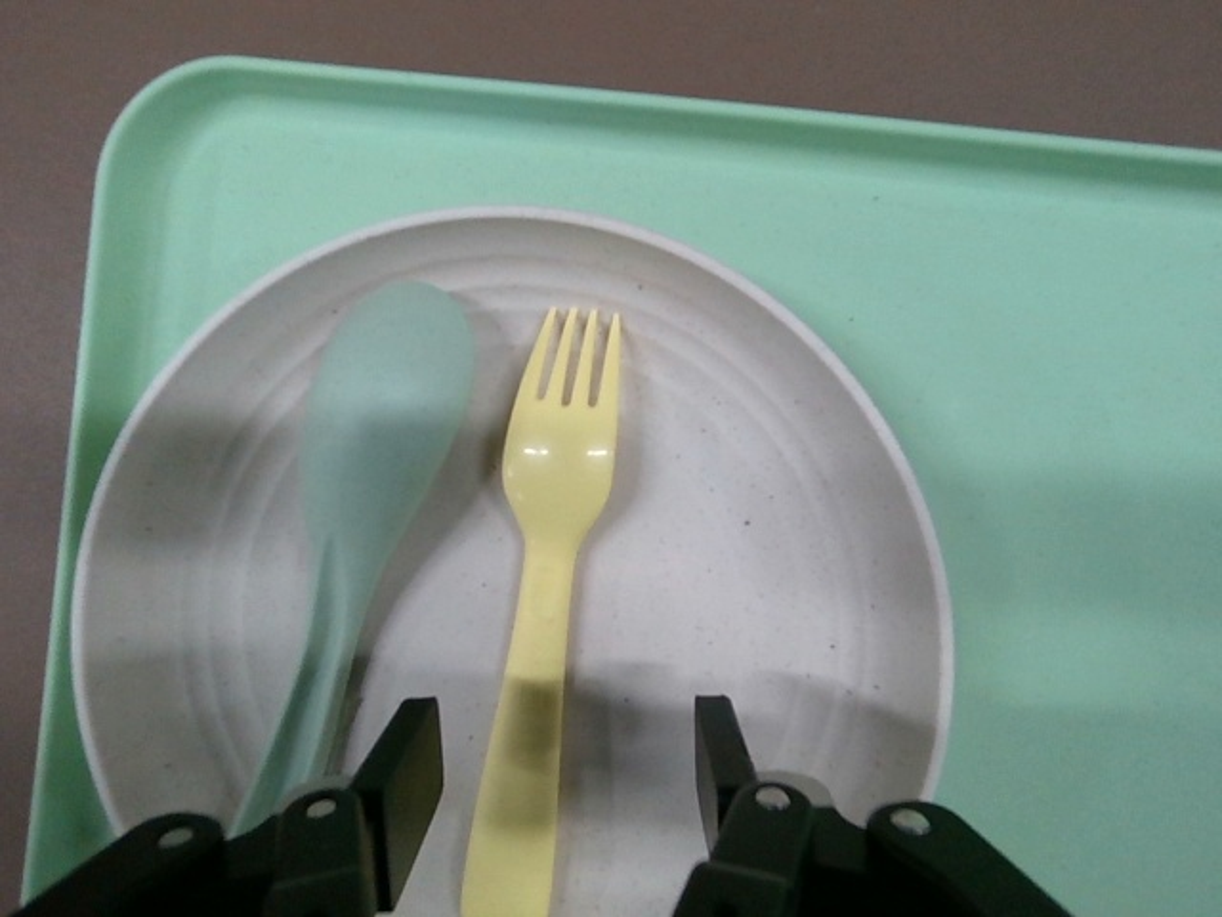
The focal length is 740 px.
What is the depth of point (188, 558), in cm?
17.9
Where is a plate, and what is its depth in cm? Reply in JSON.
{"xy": [760, 568], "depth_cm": 18.2}
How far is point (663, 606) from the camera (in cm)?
18.3
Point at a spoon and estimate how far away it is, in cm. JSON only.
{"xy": [388, 396], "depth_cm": 16.1}
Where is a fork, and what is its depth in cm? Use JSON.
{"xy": [558, 467], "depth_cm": 17.1}
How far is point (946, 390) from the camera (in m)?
0.181
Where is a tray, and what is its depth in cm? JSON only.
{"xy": [1016, 287], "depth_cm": 17.9}
